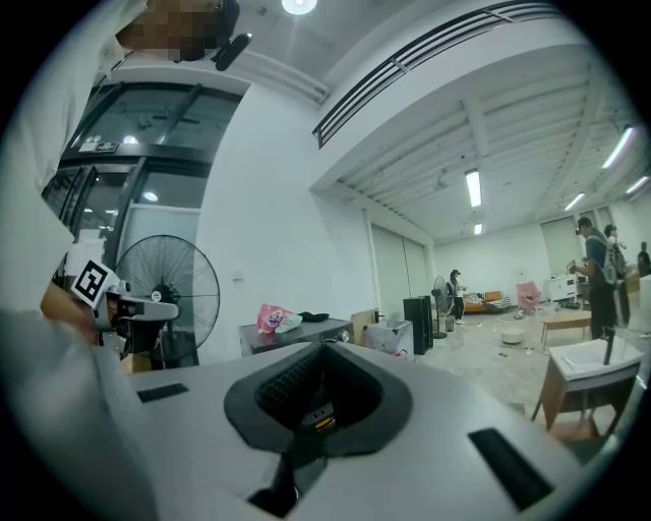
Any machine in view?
yes
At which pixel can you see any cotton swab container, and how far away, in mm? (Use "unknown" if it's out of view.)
unknown
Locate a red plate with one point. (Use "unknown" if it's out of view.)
unknown
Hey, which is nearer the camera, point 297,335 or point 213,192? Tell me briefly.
Between point 297,335 and point 213,192, the lens is nearest to point 297,335.
